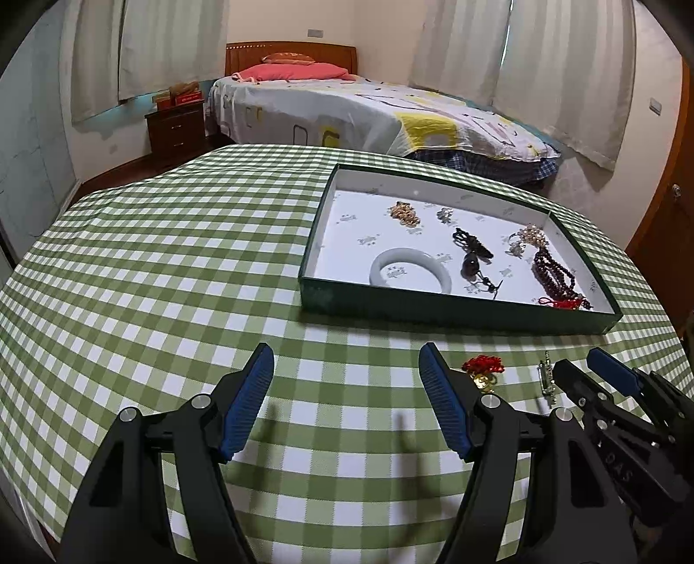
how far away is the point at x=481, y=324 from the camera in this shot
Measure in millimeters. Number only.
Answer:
185
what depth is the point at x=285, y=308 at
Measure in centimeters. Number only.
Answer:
19.3
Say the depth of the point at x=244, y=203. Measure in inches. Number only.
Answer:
11.6
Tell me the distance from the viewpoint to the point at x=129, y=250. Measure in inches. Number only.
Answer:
8.7
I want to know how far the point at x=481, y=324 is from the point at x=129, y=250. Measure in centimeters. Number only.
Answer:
34.6
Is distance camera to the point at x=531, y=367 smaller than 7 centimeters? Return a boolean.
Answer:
False
